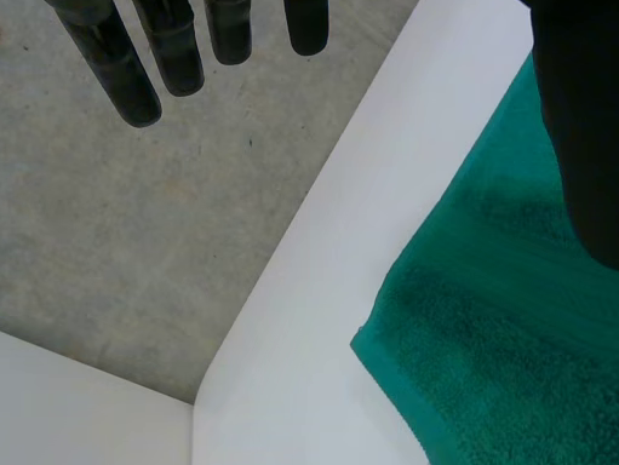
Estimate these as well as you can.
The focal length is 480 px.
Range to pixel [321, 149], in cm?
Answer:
63.6cm
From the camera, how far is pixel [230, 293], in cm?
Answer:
65.4cm
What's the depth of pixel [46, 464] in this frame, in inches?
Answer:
17.3in
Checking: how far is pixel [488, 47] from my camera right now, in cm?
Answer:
37.0cm
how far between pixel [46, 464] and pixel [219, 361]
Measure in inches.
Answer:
9.0in
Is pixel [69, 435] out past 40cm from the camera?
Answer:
Yes
